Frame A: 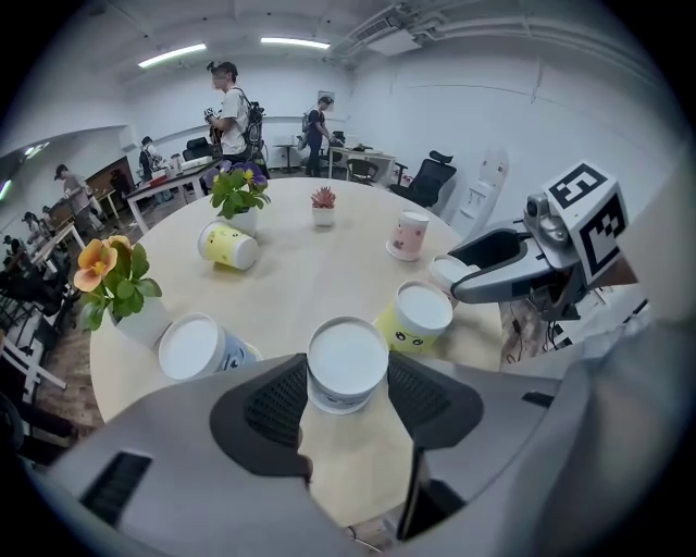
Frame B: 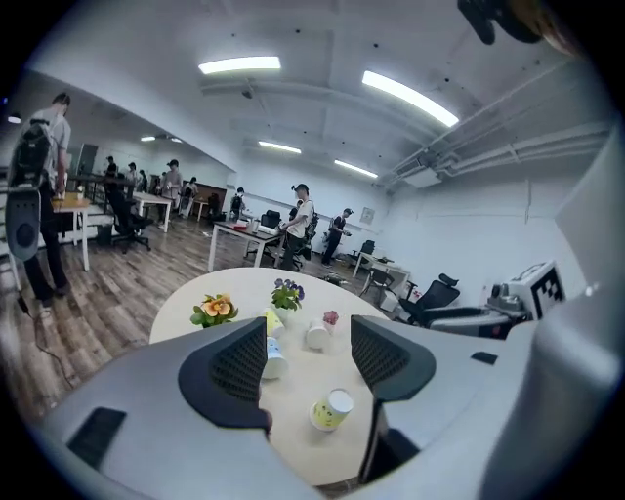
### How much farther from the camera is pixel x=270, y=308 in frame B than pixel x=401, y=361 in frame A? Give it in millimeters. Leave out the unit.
361

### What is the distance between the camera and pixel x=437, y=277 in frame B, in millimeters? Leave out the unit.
2158

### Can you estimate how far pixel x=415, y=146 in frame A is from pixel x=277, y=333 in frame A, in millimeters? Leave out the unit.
3267

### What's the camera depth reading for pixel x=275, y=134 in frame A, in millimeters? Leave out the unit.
3188

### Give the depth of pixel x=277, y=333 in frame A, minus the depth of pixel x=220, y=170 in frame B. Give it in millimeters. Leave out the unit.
-4412

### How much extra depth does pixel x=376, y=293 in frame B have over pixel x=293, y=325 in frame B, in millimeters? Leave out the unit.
2639

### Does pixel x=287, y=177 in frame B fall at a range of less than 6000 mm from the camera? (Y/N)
Y.

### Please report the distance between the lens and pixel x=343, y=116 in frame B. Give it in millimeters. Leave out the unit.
2486

